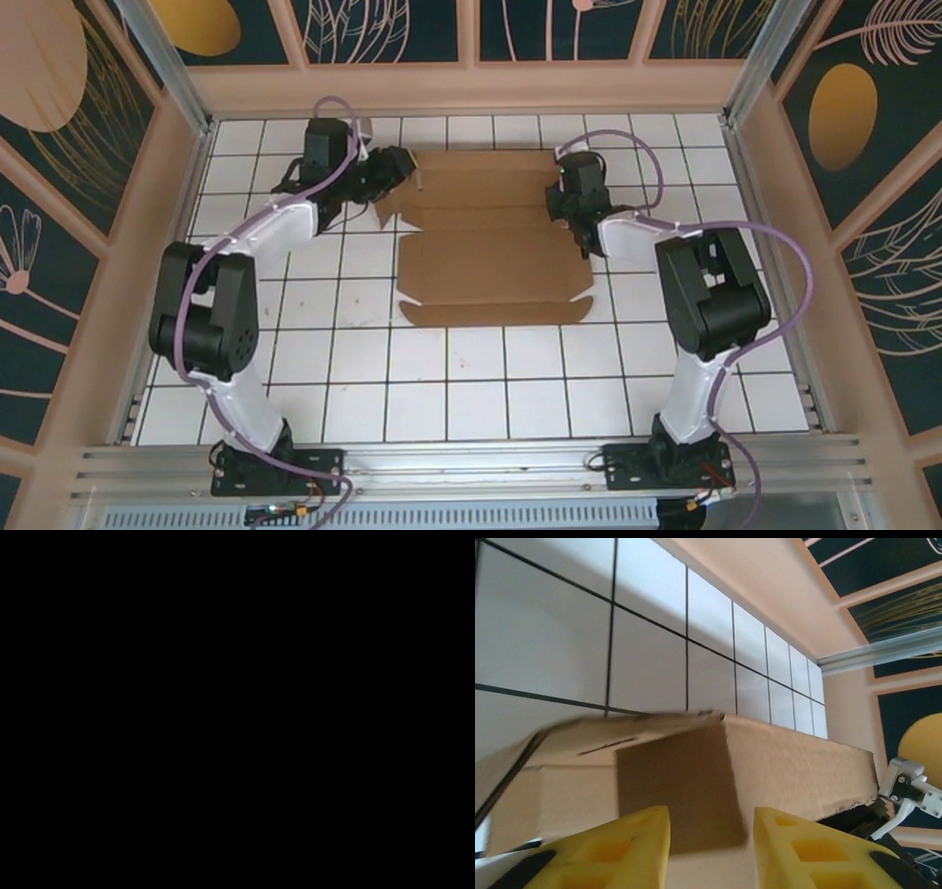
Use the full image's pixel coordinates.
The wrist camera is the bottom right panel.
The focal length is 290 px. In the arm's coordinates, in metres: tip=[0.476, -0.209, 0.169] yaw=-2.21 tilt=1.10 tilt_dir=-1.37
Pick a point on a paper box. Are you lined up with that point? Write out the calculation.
Paper box: pixel (796, 772)
Spot straight below the gripper: (517, 806)
Error right in the picture ≈ 0.071 m
Error up in the picture ≈ 0.019 m
Picture right, in the arm's axes = (cos(yaw), sin(yaw)) = (cos(-2.21), sin(-2.21)) = (-0.597, -0.803)
Picture up, in the arm's axes = (-sin(yaw), cos(yaw)) = (0.803, -0.597)
Move = error right × picture right + error up × picture up = 0.071 × (-0.597, -0.803) + 0.019 × (0.803, -0.597) = (-0.027, -0.068) m
New position = tip + move = (0.476, -0.209) + (-0.027, -0.068) = (0.449, -0.277) m
Distance to move = √((-0.027)² + (-0.068)²) = 0.073 m
Lined up (within 0.02 m)? 0.073 ≥ 0.02, so no
